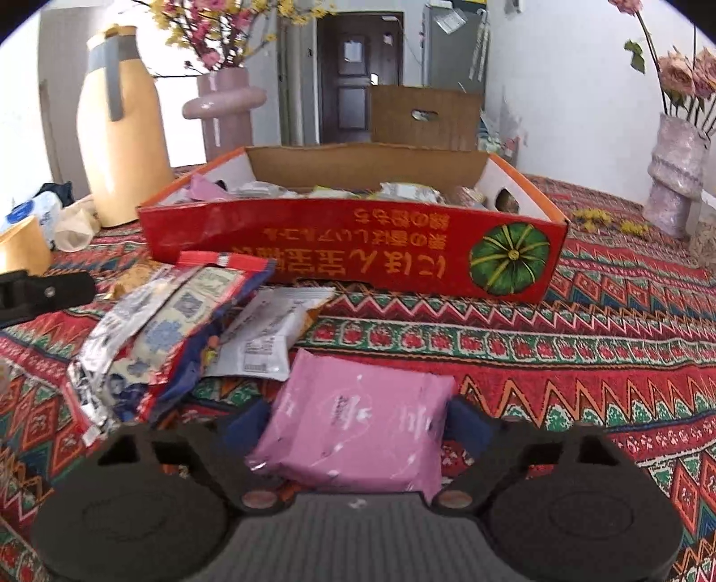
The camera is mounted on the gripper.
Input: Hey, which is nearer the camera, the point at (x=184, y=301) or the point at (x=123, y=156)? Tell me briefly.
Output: The closer one is the point at (x=184, y=301).
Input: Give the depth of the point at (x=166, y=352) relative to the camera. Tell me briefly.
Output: The point at (x=166, y=352) sits about 5.9 inches away.
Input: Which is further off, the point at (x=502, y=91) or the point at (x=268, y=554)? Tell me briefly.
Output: The point at (x=502, y=91) is deeper.
